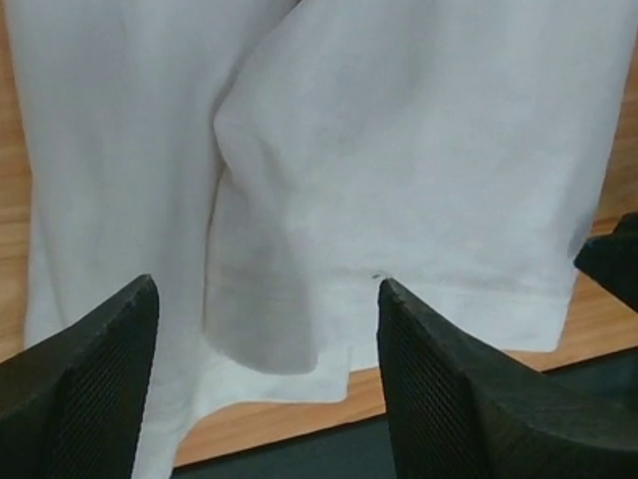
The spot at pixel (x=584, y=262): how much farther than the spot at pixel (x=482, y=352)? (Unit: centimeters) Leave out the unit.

11.4

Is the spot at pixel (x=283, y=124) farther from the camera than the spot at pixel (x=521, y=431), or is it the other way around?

spot at pixel (x=283, y=124)

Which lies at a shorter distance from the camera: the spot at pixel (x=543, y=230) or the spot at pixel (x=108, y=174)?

spot at pixel (x=108, y=174)

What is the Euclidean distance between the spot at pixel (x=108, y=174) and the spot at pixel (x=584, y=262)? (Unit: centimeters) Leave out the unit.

15.7

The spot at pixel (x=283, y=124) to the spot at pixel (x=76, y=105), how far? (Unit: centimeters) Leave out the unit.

5.7

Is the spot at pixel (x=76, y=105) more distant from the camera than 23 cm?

No

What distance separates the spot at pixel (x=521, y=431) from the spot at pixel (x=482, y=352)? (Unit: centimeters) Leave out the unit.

3.5

